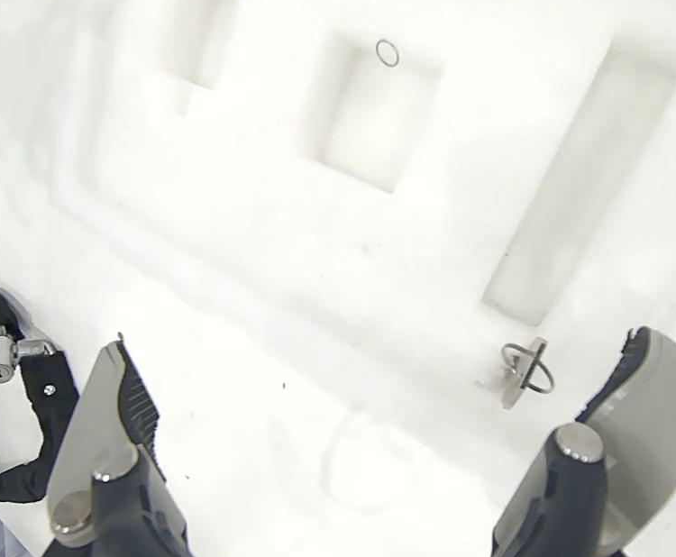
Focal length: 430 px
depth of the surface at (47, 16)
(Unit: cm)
29.1
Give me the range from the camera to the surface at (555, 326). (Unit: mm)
141
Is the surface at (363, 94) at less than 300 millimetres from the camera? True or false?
true
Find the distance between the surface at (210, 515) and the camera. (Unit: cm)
27.8
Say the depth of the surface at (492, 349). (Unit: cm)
15.1
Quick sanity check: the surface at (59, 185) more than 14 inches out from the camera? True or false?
false
